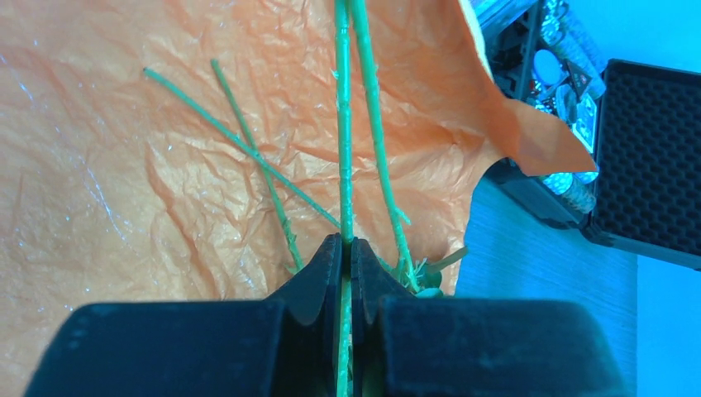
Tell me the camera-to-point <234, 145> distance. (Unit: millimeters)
Roughly 285 mm
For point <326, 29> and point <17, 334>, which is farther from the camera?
Point <326, 29>
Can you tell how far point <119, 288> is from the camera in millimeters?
Roughly 231 mm
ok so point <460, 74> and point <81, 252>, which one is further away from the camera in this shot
Point <460, 74>
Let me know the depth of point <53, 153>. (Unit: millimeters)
Roughly 220 mm
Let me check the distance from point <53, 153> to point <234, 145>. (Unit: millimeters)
Roughly 114 mm
